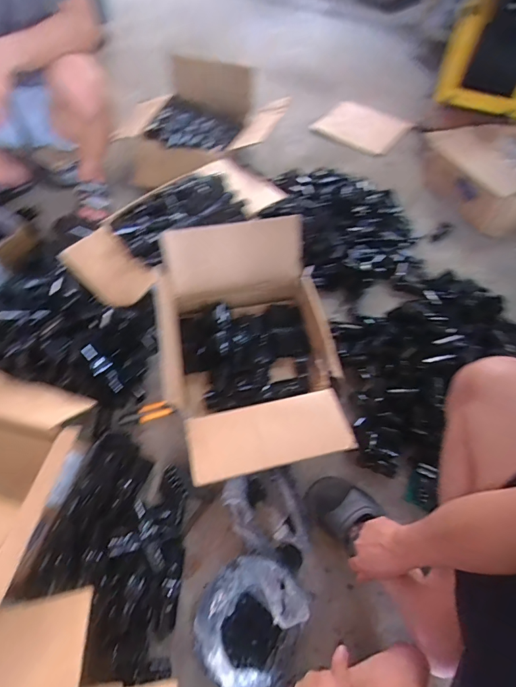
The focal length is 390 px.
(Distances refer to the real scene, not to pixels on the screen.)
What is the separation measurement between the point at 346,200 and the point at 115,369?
85.2 cm

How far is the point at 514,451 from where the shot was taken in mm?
524

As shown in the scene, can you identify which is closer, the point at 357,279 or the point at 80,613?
the point at 80,613

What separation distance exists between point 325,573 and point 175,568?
0.947 feet

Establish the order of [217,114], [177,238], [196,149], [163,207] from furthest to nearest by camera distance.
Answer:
[217,114], [196,149], [163,207], [177,238]

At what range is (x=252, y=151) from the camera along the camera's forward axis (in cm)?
150.0

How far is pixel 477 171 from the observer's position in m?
1.215

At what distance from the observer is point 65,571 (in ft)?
2.197

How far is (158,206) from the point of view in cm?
103.9

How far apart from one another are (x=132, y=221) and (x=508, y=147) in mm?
1197

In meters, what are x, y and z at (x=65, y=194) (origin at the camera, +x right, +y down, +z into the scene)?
(-0.600, -0.464, 1.194)

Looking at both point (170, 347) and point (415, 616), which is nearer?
point (415, 616)

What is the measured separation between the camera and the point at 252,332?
90.4 cm

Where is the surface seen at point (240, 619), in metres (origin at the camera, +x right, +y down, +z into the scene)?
(-0.032, 0.492, 0.682)

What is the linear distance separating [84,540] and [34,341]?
0.429 meters

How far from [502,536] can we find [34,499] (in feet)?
2.108

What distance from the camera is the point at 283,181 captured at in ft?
4.231

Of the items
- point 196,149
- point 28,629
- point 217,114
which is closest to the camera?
point 28,629

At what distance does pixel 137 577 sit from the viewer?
0.689 metres

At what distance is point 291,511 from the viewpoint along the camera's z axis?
30.23 inches

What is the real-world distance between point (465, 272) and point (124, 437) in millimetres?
992

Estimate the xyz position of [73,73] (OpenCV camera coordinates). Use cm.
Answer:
(-45.9, -67.0, 95.5)

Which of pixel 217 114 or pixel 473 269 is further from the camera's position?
pixel 217 114
